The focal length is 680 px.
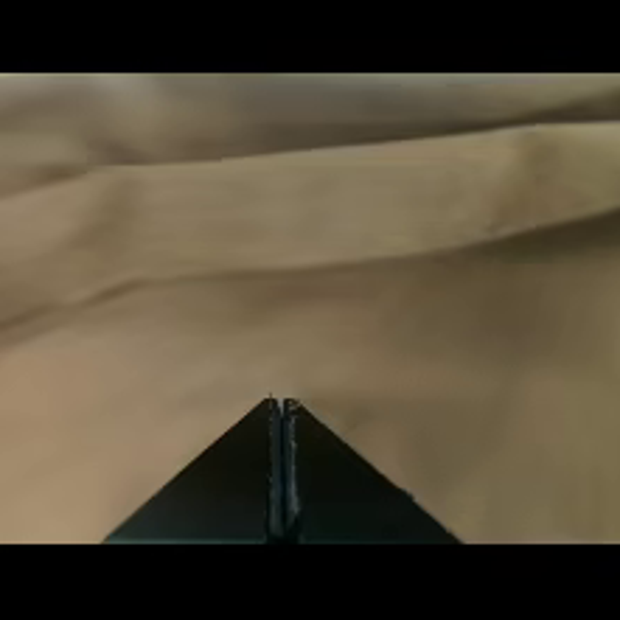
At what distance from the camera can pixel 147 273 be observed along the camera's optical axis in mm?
232

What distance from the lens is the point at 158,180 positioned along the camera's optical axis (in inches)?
9.01

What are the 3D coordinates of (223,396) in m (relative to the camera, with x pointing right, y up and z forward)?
(-0.033, -0.033, 0.257)

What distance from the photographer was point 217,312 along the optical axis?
0.25m

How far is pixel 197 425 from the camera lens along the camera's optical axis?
0.830 ft

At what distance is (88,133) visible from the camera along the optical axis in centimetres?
21.3

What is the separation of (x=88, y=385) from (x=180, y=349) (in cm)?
3.5

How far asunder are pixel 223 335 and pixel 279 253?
1.51 inches

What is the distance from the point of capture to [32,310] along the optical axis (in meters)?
0.21

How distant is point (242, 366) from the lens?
0.855 ft

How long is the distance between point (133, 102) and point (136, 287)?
61 millimetres

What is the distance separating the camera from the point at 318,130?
263 millimetres

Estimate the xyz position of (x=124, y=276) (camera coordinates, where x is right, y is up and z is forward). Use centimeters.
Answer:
(-6.3, 1.1, 22.7)

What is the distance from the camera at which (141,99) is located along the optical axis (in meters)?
0.22

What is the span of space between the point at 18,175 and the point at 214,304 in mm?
81

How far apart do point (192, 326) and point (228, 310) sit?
0.052ft

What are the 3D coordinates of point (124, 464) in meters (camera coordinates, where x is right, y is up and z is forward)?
(-0.066, -0.055, 0.238)

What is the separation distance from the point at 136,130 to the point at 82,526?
5.40 inches
